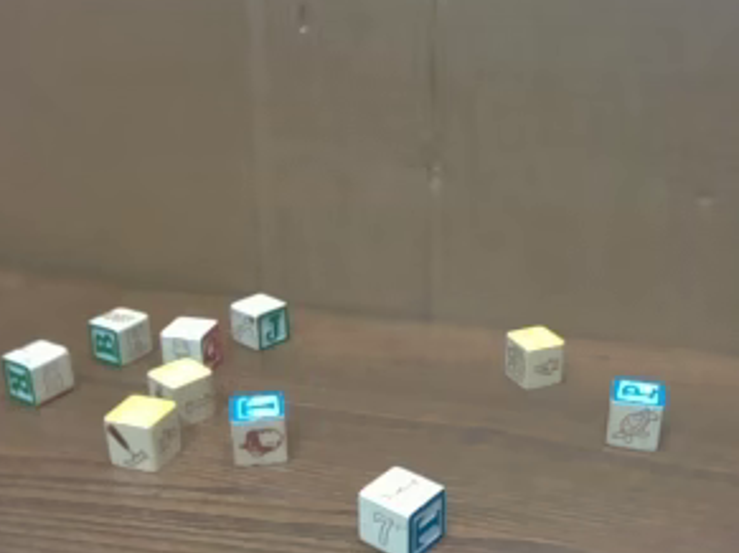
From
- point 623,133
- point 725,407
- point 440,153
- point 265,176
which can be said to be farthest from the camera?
point 265,176

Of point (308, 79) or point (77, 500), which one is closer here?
point (77, 500)

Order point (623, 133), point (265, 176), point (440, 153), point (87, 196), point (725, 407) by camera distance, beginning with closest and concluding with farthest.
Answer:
point (725, 407) < point (623, 133) < point (440, 153) < point (265, 176) < point (87, 196)

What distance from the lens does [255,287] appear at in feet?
2.31

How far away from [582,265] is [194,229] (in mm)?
325

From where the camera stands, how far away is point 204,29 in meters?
0.65

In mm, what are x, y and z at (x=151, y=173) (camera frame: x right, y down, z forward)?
(-183, -85, 707)

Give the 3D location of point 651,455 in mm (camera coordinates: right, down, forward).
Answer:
(164, 104, 466)

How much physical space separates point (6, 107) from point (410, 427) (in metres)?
0.48

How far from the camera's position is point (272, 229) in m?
0.68

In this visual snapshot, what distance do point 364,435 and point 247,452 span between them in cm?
7.4

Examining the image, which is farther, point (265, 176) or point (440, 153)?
point (265, 176)

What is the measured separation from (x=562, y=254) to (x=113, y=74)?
0.39 m

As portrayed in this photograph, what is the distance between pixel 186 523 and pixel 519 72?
1.197ft

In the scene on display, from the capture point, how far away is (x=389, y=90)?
607 millimetres

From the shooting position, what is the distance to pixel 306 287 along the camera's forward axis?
687 mm

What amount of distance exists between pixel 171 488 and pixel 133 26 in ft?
1.28

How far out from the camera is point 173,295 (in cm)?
72.1

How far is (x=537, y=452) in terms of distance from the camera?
472 mm

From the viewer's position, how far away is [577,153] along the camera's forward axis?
575mm

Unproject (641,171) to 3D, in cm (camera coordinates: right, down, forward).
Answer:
(18.7, -7.2, 56.4)

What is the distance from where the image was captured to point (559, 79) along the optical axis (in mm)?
563

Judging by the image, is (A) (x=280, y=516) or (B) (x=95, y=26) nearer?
(A) (x=280, y=516)
